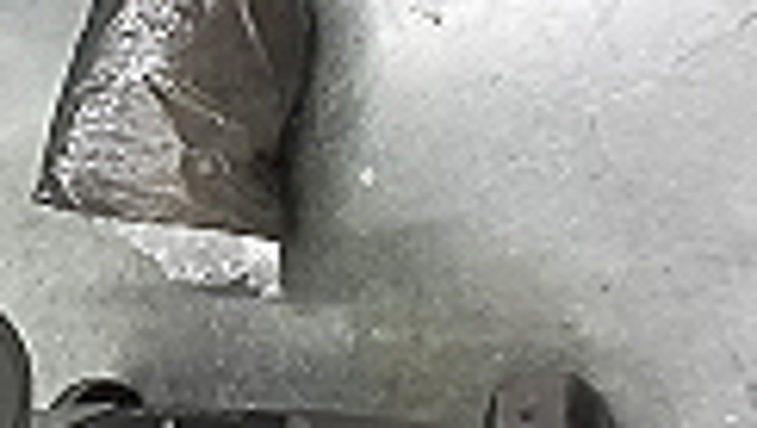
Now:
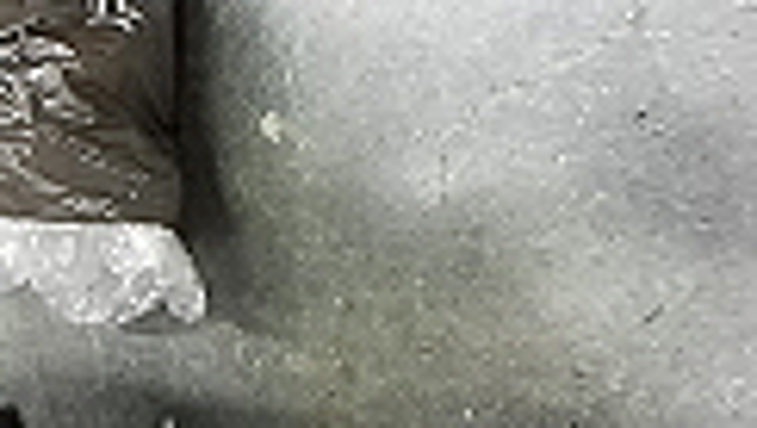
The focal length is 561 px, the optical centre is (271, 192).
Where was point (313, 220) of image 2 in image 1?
[394, 236]
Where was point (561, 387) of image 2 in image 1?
[554, 334]
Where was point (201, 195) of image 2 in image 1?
[312, 221]
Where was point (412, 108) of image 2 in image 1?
[462, 167]
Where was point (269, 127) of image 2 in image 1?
[367, 177]
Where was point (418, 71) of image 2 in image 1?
[466, 146]
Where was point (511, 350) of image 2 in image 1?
[525, 314]
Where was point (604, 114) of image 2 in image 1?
[576, 174]
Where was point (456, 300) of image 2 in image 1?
[490, 285]
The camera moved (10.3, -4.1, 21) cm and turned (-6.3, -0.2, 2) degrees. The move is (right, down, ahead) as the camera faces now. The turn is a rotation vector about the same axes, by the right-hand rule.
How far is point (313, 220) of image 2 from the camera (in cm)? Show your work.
Match in image 1: (394, 236)
Lens distortion: small
Without the rotation = (394, 236) rotated by (6.3, 0.2, -2) degrees = (396, 170)
Parallax in x = 396 − 313 = 83 px
Pixels from centre = 396 − 271 = 125 px
Depth = (focal length × move right − pixels from centre × move ahead) ÷ parallax = (561 × 10.3 − 125 × 21) ÷ 83 = (5778.3 − 2625) ÷ 83 = 3153.3 ÷ 83 = 38.0 cm
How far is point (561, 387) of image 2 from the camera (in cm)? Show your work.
Match in image 1: (554, 334)
Lens distortion: small
Without the rotation = (554, 334) rotated by (6.3, 0.2, -2) degrees = (554, 260)
Parallax in y = 260 − 387 = -127 px
Pixels from centre = 260 − 192 = 68 px
Depth = (focal length × move down − pixels from centre × move ahead) ÷ parallax = (561 × (-4.1) − 68 × 21) ÷ (-127) = (-2300.1 − 1428) ÷ (-127) = -3728.1 ÷ (-127) = 29.4 cm
